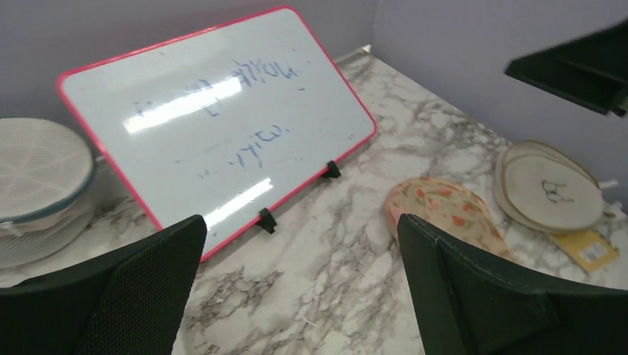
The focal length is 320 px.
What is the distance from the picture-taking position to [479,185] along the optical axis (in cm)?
59.5

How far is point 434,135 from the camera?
67.0cm

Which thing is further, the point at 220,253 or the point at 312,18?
the point at 312,18

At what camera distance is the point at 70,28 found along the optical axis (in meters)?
0.41

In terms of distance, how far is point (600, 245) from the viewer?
0.52 metres

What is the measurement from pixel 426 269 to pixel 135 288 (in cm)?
9.3

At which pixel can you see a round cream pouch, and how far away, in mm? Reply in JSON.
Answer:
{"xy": [552, 190], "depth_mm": 550}

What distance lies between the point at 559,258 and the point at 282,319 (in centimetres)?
45.0

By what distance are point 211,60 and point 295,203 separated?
10.32 inches

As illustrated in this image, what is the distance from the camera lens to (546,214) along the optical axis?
518 mm

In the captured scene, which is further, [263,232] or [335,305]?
[263,232]

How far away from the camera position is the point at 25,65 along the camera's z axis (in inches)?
15.91

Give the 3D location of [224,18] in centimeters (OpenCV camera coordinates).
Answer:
(-16.0, -28.1, 54.9)

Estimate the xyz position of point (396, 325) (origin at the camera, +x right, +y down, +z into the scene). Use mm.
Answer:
(106, 191, 424)

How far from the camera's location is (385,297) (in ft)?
1.46

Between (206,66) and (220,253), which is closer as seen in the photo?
(220,253)

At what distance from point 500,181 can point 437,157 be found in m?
0.12

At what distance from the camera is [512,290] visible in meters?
0.06
